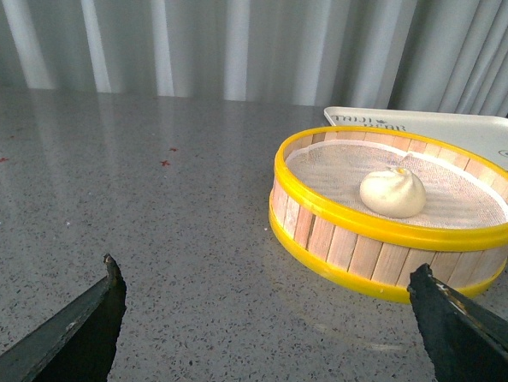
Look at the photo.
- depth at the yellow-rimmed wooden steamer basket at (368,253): 0.254 meters.
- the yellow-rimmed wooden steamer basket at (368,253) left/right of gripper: Right.
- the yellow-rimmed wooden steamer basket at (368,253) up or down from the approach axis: Down.
